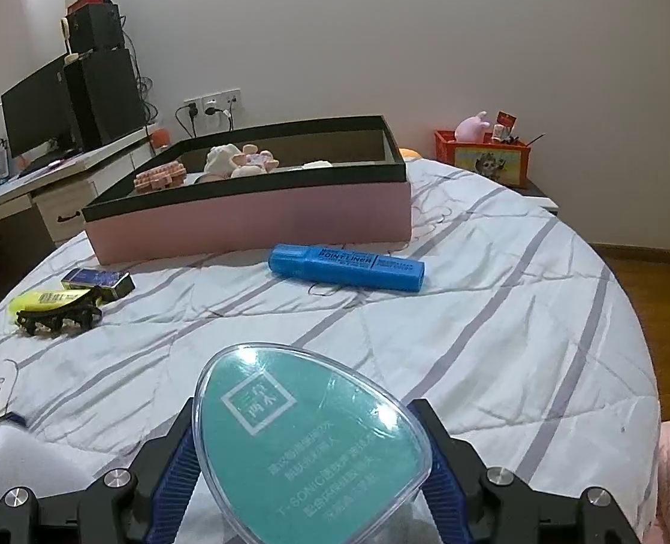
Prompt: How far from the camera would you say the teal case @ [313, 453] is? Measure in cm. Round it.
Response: Estimated at 8 cm.

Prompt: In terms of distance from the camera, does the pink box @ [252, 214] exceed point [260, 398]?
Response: Yes

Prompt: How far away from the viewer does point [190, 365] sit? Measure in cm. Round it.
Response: It's 18 cm away.

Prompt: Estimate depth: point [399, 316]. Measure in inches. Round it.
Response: Point [399, 316] sits about 8 in away.

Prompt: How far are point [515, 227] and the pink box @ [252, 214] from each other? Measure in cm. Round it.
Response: 21 cm or so.

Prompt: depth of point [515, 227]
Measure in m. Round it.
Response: Somewhere near 0.27 m.

